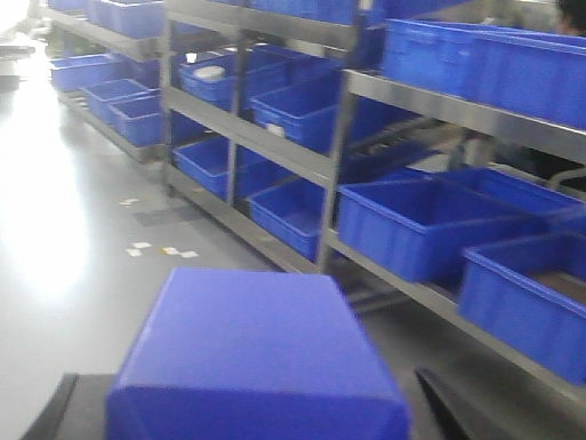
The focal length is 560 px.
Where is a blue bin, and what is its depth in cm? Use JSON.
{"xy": [255, 405], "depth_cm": 7.8}
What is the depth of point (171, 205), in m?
2.883
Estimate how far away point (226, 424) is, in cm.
7.7
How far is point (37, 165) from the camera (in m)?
3.277
